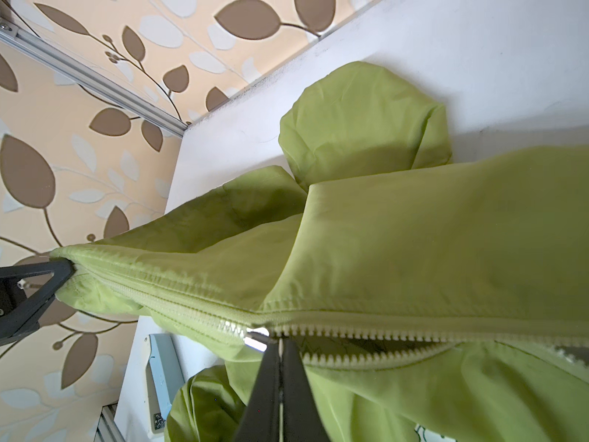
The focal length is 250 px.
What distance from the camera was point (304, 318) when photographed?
107mm

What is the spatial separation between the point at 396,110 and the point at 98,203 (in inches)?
27.61

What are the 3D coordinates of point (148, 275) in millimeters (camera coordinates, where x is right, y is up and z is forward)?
(-103, -36, 170)

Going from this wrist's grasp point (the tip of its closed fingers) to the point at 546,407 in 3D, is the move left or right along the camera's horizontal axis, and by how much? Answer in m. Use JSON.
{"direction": "right", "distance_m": 0.150}

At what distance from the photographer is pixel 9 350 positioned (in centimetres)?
48.3

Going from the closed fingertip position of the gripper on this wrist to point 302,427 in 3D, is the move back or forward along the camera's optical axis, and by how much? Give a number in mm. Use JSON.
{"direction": "back", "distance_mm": 36}

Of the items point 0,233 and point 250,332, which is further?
point 0,233

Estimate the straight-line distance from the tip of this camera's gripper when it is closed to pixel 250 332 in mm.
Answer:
18

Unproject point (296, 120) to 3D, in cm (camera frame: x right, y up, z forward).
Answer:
(0.2, 12.3, 31.9)

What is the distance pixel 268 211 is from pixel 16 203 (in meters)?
0.577

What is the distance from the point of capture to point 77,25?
1.535 feet

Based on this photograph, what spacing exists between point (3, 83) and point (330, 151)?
0.714 m

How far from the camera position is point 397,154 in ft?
0.845

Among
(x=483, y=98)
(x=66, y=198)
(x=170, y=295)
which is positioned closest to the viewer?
(x=170, y=295)

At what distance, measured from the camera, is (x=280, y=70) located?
0.463 meters

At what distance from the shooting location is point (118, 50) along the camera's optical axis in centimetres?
51.5

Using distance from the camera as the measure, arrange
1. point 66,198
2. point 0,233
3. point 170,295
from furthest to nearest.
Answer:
1. point 66,198
2. point 0,233
3. point 170,295

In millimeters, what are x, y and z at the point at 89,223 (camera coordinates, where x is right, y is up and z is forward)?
(-513, -4, 588)

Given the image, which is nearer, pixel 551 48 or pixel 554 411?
pixel 554 411

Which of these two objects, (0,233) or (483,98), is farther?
(0,233)

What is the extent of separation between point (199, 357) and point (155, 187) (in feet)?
1.654

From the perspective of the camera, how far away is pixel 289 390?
69 mm

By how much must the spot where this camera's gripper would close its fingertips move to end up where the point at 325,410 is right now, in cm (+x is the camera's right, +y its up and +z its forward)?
(3.1, -9.6, 11.1)

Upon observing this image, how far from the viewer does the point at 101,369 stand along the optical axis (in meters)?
0.598

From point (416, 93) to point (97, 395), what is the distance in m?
0.870

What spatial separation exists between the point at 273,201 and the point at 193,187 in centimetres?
33.0

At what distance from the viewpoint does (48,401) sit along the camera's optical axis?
0.524 m
